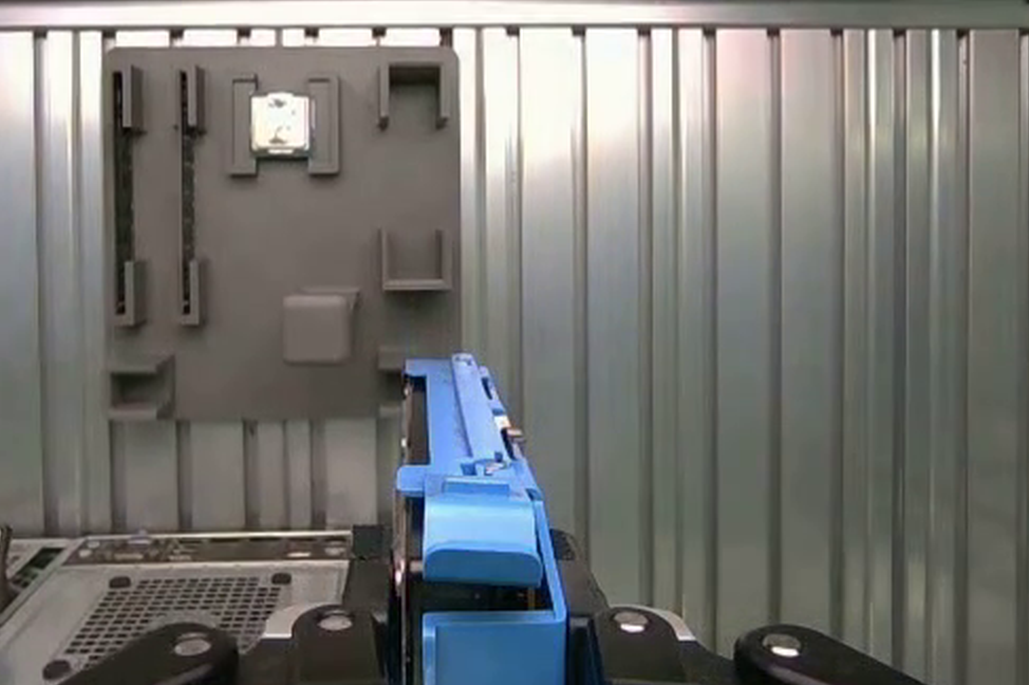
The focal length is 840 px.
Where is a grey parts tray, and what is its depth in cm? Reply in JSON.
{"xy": [284, 178], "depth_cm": 48.4}
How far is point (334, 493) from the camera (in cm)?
49.8
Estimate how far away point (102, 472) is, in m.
0.495
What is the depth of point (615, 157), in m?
0.503
